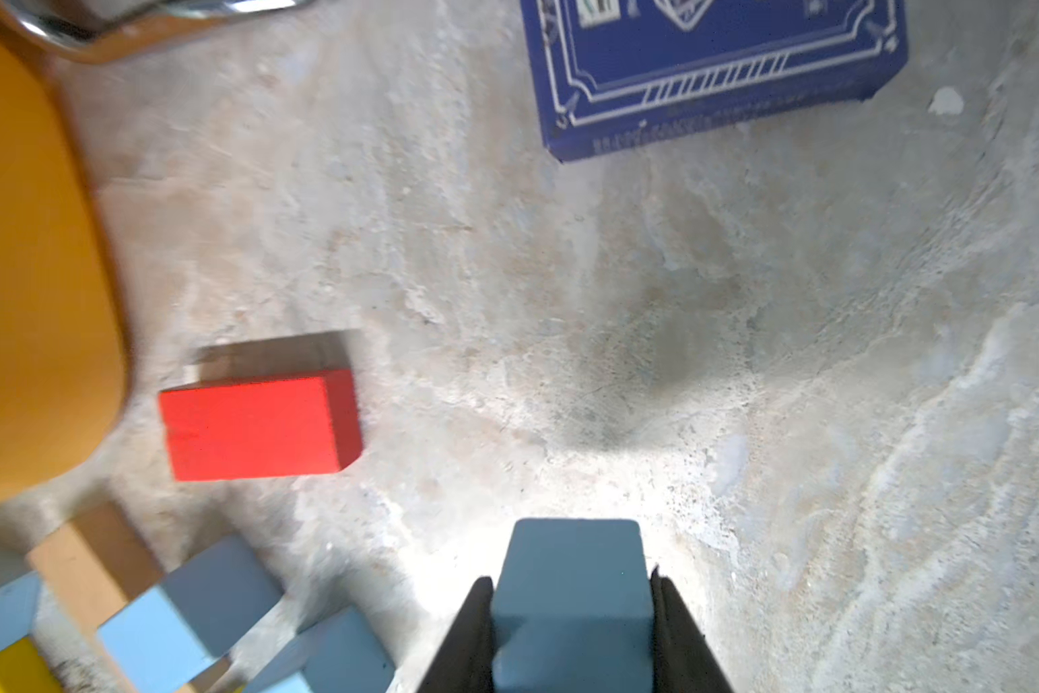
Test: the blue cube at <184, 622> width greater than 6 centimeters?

No

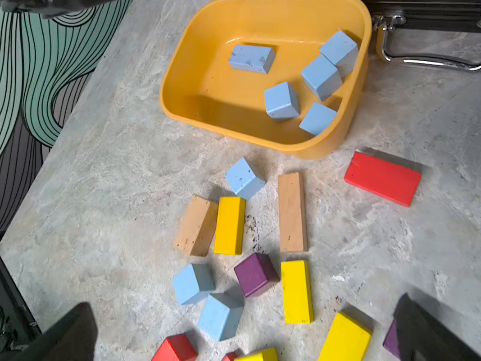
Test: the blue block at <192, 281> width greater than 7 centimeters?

No

